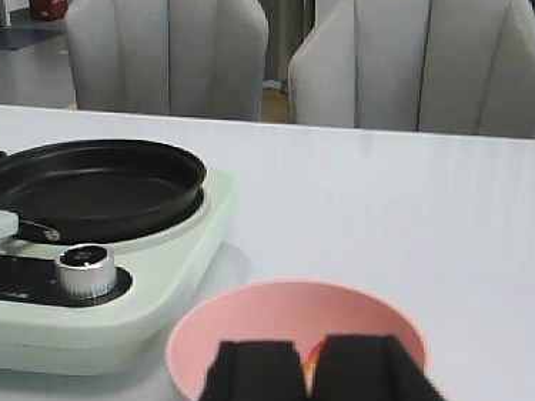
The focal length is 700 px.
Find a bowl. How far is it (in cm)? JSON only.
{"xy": [301, 311], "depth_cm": 41.4}
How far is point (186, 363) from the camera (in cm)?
35.7
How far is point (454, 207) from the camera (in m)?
0.681
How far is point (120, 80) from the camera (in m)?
1.776
